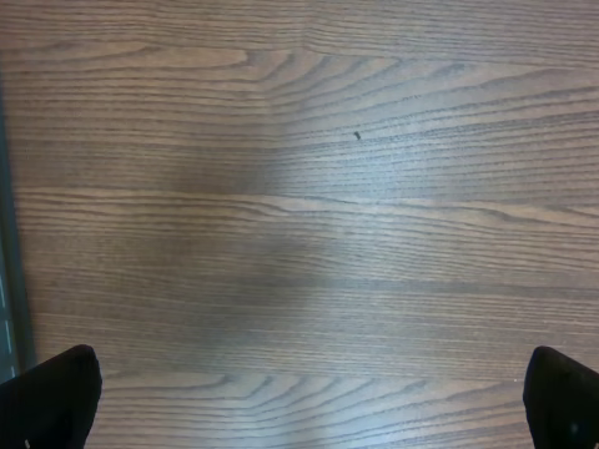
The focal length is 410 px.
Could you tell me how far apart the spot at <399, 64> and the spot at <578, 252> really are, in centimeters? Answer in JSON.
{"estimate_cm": 23.2}
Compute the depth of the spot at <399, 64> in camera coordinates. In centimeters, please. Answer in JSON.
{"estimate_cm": 34.5}
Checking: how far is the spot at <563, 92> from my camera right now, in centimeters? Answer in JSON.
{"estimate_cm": 34.7}
